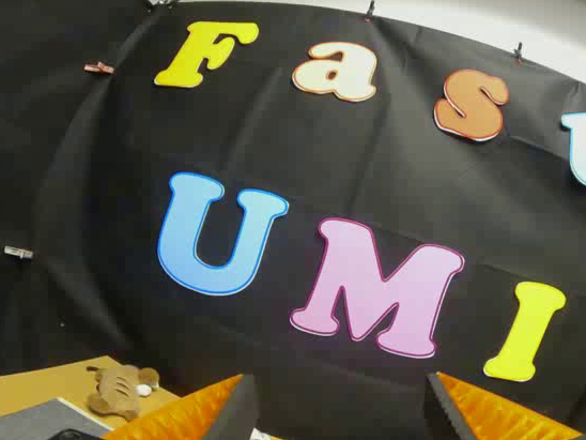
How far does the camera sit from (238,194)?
3.005 feet

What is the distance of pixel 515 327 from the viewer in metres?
0.71

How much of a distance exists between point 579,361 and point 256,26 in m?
1.61

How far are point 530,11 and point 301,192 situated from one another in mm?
1284

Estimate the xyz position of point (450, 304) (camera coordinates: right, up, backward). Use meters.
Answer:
(0.373, -0.232, -0.756)

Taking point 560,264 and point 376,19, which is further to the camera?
point 376,19

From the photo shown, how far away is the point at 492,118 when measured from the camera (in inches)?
32.49

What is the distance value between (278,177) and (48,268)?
2.753 feet

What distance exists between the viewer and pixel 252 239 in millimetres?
879

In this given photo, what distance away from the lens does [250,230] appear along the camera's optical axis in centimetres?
88.4

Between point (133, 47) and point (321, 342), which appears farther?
point (133, 47)

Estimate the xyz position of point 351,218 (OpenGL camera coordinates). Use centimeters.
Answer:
(14.1, 0.4, -84.7)

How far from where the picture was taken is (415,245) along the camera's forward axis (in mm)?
801

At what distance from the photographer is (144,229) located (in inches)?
37.77

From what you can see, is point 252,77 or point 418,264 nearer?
point 418,264

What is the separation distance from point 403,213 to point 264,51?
0.75m

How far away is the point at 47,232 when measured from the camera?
3.197 feet

